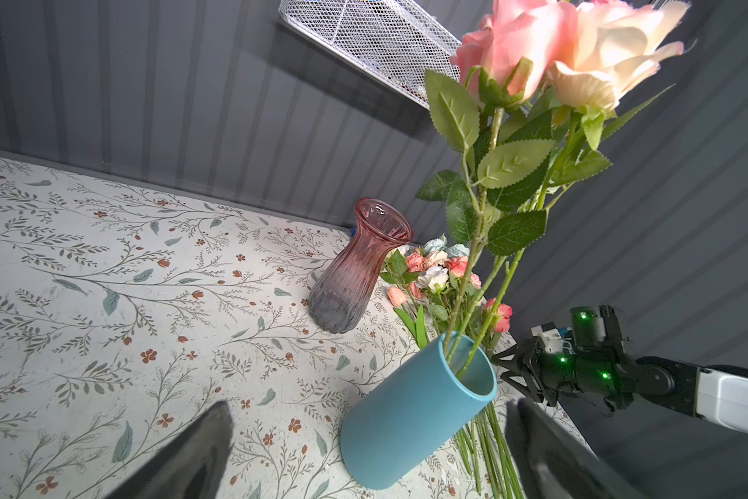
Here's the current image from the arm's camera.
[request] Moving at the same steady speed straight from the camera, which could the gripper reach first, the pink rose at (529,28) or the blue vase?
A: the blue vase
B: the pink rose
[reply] B
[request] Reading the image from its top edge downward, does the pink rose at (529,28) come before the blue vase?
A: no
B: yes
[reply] B
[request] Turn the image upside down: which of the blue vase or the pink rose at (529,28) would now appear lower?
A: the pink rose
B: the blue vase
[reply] A
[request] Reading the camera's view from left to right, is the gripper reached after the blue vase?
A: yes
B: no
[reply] B
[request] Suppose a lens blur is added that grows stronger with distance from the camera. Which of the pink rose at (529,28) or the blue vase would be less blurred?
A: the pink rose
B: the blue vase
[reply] A
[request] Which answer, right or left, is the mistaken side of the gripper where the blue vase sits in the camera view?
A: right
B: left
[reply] B
